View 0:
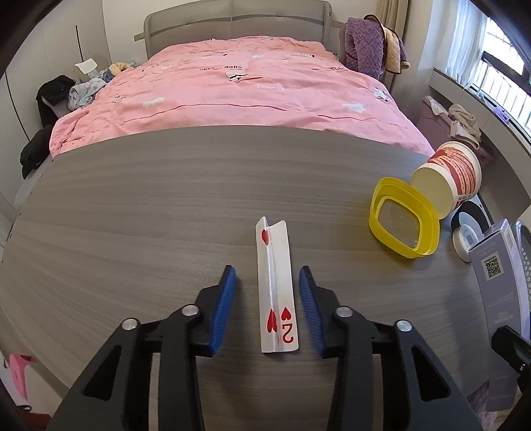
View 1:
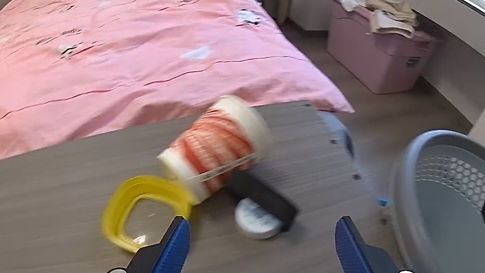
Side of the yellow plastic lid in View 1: left.
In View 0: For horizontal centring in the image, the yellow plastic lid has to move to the left.
